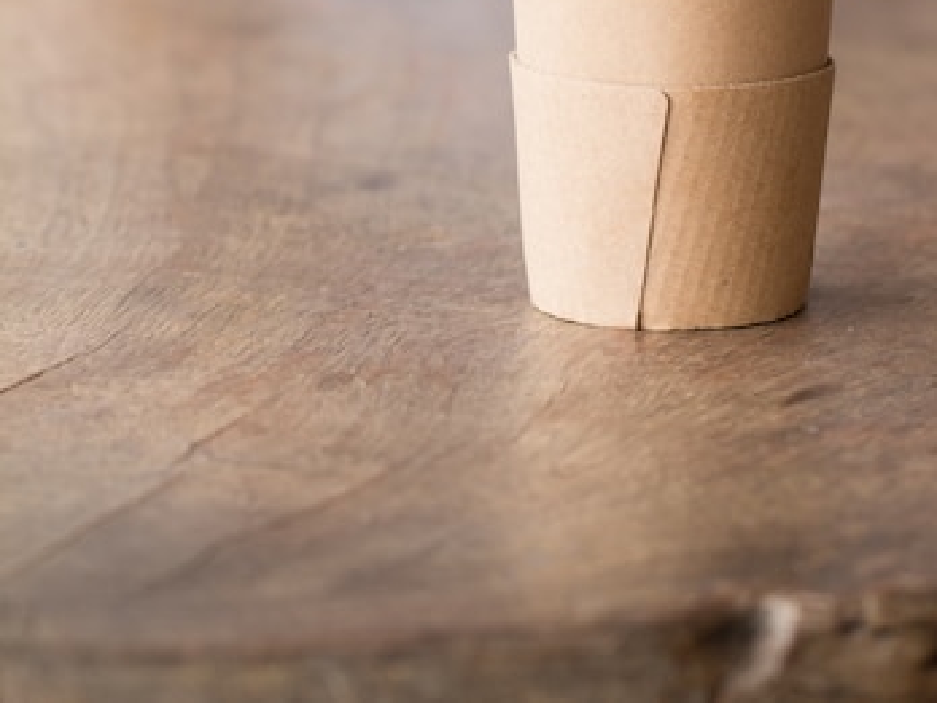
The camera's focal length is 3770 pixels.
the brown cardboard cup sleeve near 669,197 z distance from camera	38.2 in.
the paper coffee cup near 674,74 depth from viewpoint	37.9 in.
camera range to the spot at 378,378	37.0 in.
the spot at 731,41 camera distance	37.9 in.
